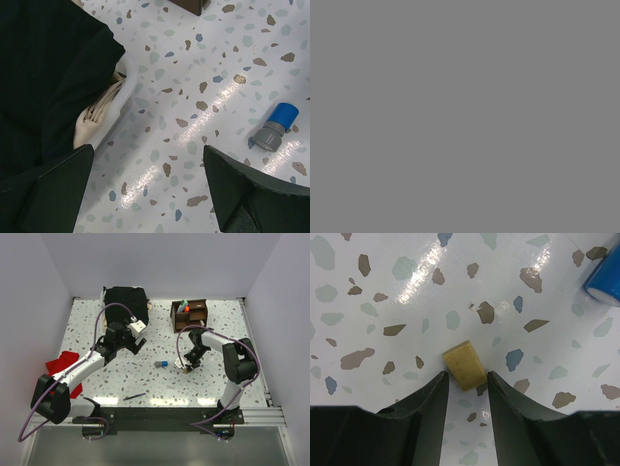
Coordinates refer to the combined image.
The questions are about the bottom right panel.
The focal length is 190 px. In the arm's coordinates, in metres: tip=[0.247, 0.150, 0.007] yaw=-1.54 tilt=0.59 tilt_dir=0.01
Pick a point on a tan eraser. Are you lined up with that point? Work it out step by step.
Tan eraser: pixel (464, 365)
Spot straight below the gripper: (467, 375)
Gap right in the picture ≈ -0.002 m
Gap up in the picture ≈ 0.011 m
Picture right, in the arm's axes = (cos(yaw), sin(yaw)) = (cos(-1.54), sin(-1.54)) = (0.031, -1.000)
Picture up, in the arm's axes = (-sin(yaw), cos(yaw)) = (1.000, 0.031)
Move = gap right · picture right + gap up · picture up = -0.002 · (0.031, -1.000) + 0.011 · (1.000, 0.031) = (0.011, 0.002) m
Target = tip + move = (0.247, 0.150) + (0.011, 0.002) = (0.258, 0.152) m
Distance to move = √(0.011² + 0.002²) = 0.011 m
Lined up (within 0.02 m)? 0.011 < 0.02, so yes
